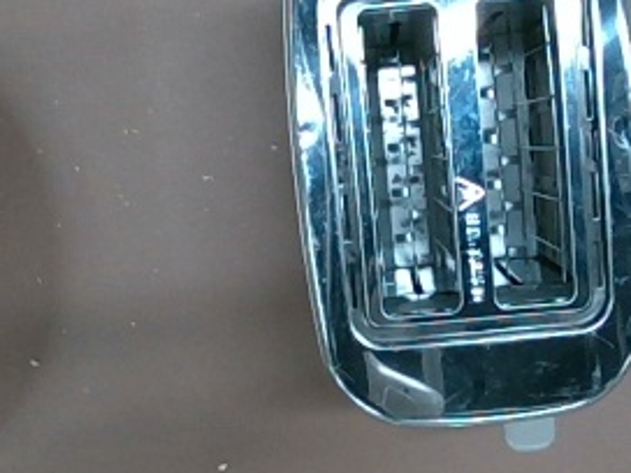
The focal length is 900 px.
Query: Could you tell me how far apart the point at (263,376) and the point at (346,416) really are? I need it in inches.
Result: approximately 2.4 in
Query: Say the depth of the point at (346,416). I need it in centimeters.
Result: approximately 60.1 cm
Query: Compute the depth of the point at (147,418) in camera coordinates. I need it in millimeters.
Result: approximately 610 mm
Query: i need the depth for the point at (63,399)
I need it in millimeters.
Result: approximately 613 mm
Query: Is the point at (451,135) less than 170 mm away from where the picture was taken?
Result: no
